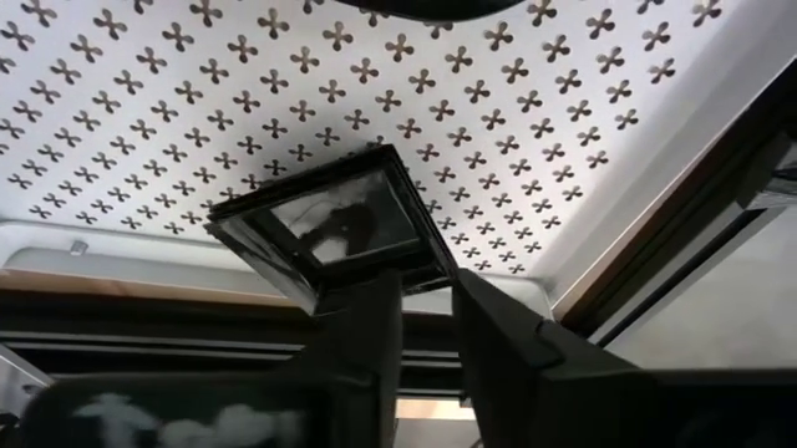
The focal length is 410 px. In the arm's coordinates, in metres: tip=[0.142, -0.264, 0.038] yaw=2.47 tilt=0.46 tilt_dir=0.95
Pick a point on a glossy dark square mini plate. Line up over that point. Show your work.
Glossy dark square mini plate: pixel (331, 224)
Where the gripper would land: (428, 222)
Error right in the picture ≈ -0.031 m
Error up in the picture ≈ -0.004 m
Picture right, in the arm's axes = (cos(yaw), sin(yaw)) = (cos(2.47), sin(2.47)) = (-0.783, 0.622)
Picture up, in the arm's axes = (-sin(yaw), cos(yaw)) = (-0.622, -0.783)
Move = error right * picture right + error up * picture up = -0.031 * (-0.783, 0.622) + (-0.004) * (-0.622, -0.783) = (0.027, -0.016) m
New position = tip + move = (0.142, -0.264) + (0.027, -0.016) = (0.169, -0.280) m
Length of the move = sqrt(0.027^2 + (-0.016)^2) = 0.031 m
Lined up before the move (within 0.02 m)? 0.031 >= 0.02, so no
